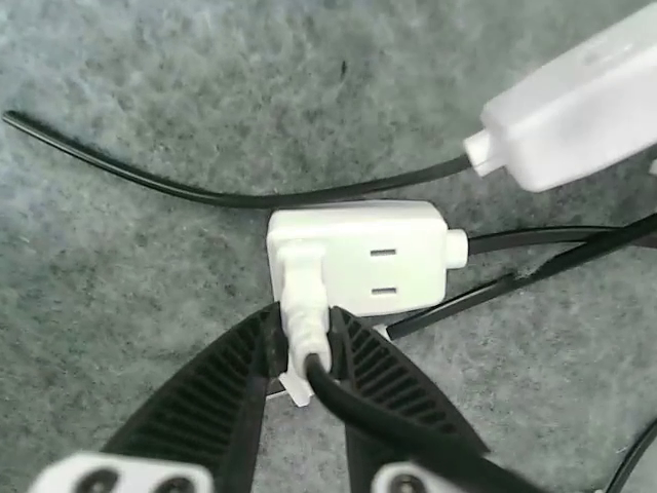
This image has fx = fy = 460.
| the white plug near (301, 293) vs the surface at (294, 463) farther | The surface at (294, 463). |
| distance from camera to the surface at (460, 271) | 148 millimetres. |
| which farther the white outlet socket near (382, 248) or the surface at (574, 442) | The surface at (574, 442). |
